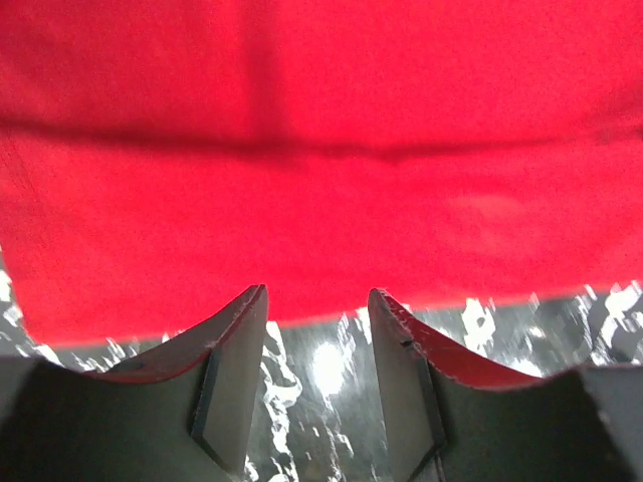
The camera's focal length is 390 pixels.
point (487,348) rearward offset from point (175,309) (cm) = 8.2
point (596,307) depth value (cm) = 32.2
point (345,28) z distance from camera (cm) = 18.8
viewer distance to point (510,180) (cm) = 23.8
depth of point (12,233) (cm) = 19.9
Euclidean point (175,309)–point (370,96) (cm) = 16.7
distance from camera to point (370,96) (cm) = 20.4
